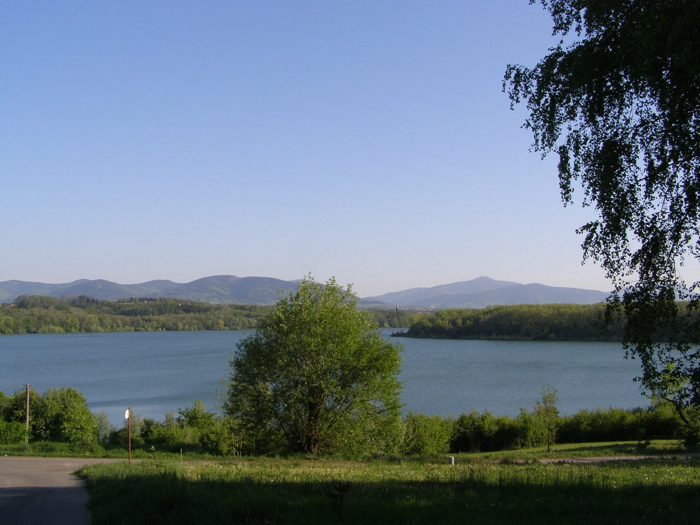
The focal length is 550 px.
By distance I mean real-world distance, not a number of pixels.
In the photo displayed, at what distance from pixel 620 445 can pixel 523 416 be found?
552cm

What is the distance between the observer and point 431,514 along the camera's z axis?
23.8 feet

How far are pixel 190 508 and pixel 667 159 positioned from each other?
917 centimetres

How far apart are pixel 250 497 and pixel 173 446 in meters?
19.8

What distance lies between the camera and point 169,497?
8.17m

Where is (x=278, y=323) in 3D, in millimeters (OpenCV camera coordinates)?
(-3141, 2649, 24188)

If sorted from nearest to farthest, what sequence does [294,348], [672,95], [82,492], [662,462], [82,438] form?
[672,95] < [82,492] < [662,462] < [294,348] < [82,438]

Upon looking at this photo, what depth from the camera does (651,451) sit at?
23.1 metres

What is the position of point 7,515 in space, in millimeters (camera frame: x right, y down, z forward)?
(-6097, 4508, 9867)

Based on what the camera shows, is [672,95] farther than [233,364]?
No

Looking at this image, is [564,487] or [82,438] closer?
[564,487]

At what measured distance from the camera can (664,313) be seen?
9.70 m

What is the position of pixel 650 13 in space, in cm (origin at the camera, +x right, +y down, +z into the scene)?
(438, -363, 807)

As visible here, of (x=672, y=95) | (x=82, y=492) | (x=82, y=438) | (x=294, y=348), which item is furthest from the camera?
(x=82, y=438)

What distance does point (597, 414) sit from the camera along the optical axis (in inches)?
1312

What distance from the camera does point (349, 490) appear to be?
884 centimetres

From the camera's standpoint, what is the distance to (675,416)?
104ft

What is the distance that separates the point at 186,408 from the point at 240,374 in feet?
43.4

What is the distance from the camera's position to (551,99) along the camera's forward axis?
1027 centimetres

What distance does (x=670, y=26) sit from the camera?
311 inches

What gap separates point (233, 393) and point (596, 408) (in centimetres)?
2933

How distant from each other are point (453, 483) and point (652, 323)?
4490 mm

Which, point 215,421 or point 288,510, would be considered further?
point 215,421
